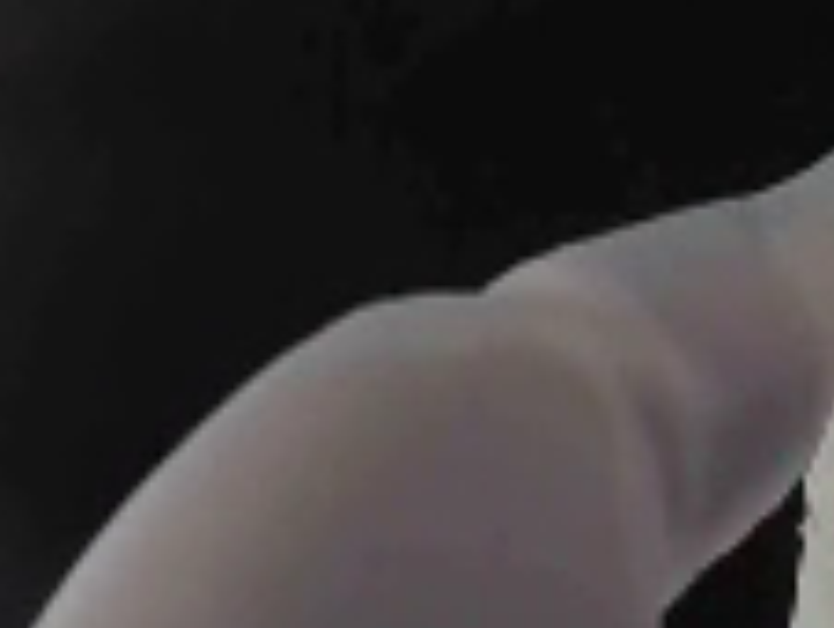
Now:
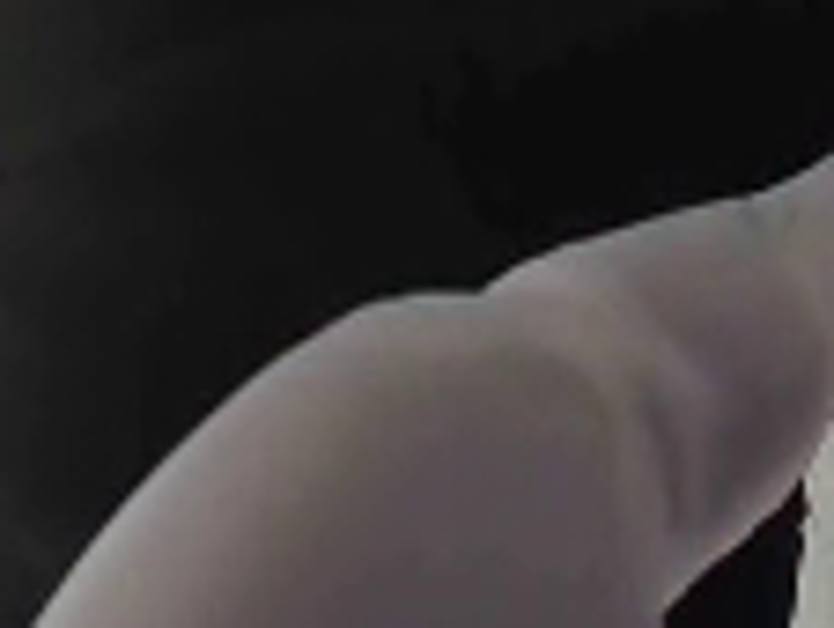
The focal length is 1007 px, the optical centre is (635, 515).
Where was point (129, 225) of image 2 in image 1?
[36, 164]
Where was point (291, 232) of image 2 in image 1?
[203, 176]
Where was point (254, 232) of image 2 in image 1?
[165, 175]
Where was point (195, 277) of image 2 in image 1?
[103, 219]
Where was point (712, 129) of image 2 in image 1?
[637, 86]
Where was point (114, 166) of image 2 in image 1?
[22, 103]
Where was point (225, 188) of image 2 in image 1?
[136, 129]
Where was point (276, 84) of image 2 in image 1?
[192, 24]
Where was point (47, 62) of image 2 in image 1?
out of view
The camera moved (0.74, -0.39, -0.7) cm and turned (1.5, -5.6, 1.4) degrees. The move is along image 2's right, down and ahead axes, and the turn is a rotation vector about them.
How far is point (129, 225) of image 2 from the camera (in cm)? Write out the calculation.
In image 1: (36, 164)
Lens distortion: too large to triangulate
Depth by eye ≈ 90.4 cm
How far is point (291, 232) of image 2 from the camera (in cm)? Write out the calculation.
In image 1: (203, 176)
Lens distortion: too large to triangulate
Depth by eye ≈ 76.8 cm
